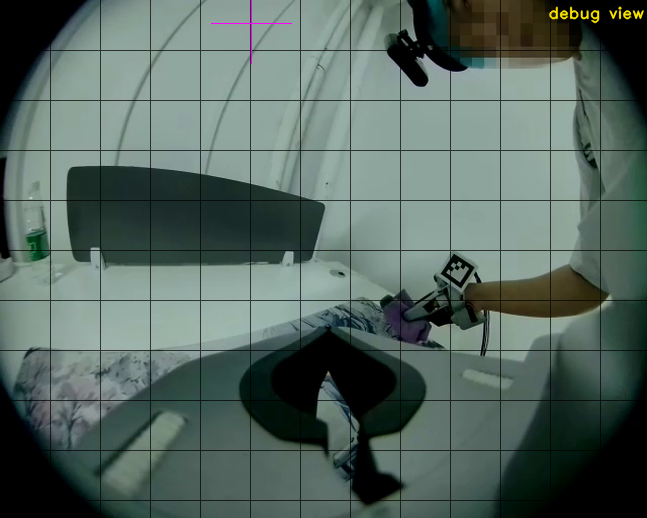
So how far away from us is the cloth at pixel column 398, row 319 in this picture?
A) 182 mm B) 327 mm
B
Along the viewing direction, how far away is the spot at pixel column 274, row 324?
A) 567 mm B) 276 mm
B
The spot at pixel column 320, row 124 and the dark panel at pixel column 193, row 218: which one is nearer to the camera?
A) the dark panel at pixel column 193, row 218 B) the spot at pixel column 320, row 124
A
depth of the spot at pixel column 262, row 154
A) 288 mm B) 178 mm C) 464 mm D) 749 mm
C
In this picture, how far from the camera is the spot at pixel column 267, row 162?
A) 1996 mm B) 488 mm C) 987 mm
B
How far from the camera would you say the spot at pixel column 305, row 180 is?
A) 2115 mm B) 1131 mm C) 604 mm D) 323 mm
C
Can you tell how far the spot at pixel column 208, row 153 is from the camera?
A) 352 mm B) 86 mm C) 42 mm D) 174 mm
A
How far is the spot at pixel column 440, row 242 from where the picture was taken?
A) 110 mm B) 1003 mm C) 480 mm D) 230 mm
C
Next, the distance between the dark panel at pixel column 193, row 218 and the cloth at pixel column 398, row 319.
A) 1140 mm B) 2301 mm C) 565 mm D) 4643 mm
C
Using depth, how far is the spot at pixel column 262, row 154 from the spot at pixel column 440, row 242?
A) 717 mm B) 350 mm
A
